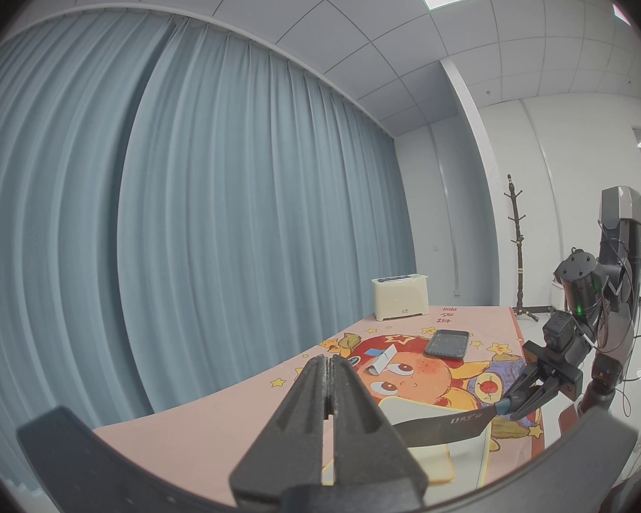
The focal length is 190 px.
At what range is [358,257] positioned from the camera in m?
1.712

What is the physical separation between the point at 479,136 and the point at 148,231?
233.2 centimetres

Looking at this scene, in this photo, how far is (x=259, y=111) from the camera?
1075 mm

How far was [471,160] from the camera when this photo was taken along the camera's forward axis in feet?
6.870

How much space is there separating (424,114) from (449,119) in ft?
1.460

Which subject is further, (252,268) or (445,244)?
(445,244)

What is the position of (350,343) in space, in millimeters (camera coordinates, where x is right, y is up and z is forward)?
(96, -279, 589)

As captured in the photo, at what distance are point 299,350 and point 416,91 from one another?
2963mm

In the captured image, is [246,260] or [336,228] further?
[336,228]

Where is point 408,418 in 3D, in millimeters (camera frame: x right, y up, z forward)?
(143, -265, 241)

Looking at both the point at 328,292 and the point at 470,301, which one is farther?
the point at 470,301

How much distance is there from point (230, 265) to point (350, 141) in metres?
1.714

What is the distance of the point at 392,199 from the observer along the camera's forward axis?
2421mm

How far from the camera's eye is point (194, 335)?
2.463 feet

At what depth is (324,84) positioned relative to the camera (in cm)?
163.1

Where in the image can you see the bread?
[435,462]

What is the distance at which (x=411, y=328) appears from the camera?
623 mm

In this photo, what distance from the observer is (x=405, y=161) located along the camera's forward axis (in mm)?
2780
